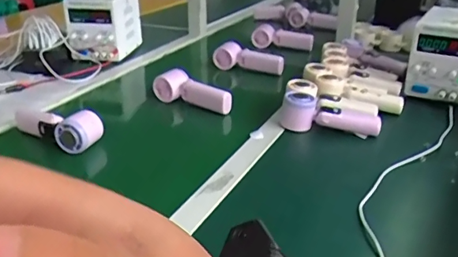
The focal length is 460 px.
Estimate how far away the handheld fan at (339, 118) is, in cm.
80.1
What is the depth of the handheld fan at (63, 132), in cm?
76.8
